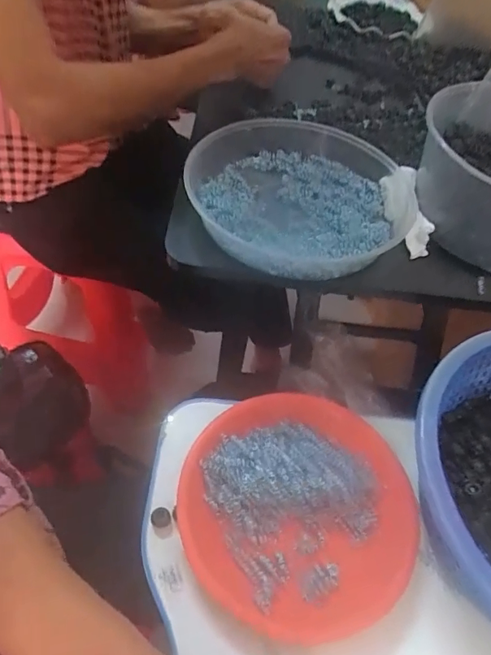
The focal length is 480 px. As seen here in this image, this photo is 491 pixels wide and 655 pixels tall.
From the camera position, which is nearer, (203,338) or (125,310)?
(125,310)

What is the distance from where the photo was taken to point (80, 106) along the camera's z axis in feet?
1.85

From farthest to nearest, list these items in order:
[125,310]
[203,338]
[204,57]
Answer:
1. [203,338]
2. [125,310]
3. [204,57]

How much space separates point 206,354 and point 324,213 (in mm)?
712

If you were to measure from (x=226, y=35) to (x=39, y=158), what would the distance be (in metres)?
0.31

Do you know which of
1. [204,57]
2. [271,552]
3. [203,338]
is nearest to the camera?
[271,552]

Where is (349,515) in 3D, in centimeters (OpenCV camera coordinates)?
(8.9, 16.1, 40.8)

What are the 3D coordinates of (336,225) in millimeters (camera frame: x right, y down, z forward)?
(93, -105, 492)

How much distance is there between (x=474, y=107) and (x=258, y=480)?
49.1cm

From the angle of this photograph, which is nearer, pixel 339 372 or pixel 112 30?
pixel 339 372

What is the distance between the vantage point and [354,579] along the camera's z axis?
379mm

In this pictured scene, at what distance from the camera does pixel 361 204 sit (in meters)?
0.52

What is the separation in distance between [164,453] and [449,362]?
26.3 centimetres

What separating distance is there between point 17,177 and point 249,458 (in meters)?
0.56

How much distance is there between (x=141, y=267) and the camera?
2.476 feet

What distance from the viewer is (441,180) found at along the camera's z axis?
1.652 feet

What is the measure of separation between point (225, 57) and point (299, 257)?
32.1 centimetres

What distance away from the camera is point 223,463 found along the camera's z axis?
40.7 cm

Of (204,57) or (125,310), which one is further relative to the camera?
(125,310)

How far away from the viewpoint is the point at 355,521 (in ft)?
1.34

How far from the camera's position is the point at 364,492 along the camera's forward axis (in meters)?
0.42

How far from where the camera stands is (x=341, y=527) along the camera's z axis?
0.41m

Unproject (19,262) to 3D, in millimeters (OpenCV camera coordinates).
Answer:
(-415, -120, 877)
